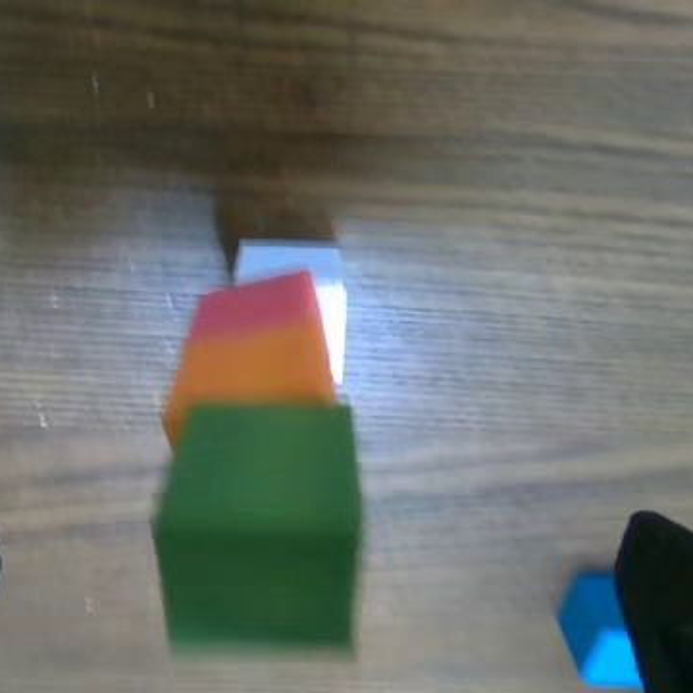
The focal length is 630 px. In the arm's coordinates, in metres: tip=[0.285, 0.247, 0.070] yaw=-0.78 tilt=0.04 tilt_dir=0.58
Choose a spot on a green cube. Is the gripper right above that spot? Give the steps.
Green cube: pixel (255, 530)
Spot straight below the gripper: (299, 546)
Error right in the image: about -0.006 m
Error up in the image: about 0.019 m
Image right, in the arm's axes = (cos(yaw), sin(yaw)) = (cos(-0.78), sin(-0.78)) = (0.711, -0.703)
Image up, in the arm's axes = (-sin(yaw), cos(yaw)) = (0.703, 0.711)
Move = error right * image right + error up * image up = -0.006 * (0.711, -0.703) + 0.019 * (0.703, 0.711) = (0.009, 0.018) m
Target = tip + move = (0.285, 0.247) + (0.009, 0.018) = (0.294, 0.265) m
Length of the move = sqrt(0.009^2 + 0.018^2) = 0.02012 m
Lined up (within 0.02 m)? 0.02012 >= 0.02, so no
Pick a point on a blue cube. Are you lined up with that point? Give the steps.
Blue cube: pixel (590, 616)
Spot straight below the gripper: (299, 546)
Error right in the image: about 0.101 m
Error up in the image: about -0.102 m
Image right, in the arm's axes = (cos(yaw), sin(yaw)) = (cos(-0.78), sin(-0.78)) = (0.711, -0.703)
Image up, in the arm's axes = (-sin(yaw), cos(yaw)) = (0.703, 0.711)
Move = error right * image right + error up * image up = 0.101 * (0.711, -0.703) + (-0.102) * (0.703, 0.711) = (0.000, -0.144) m
Target = tip + move = (0.285, 0.247) + (0.000, -0.144) = (0.285, 0.103) m
Length of the move = sqrt(0.000^2 + (-0.144)^2) = 0.144 m
Lined up (within 0.02 m)? 0.144 >= 0.02, so no
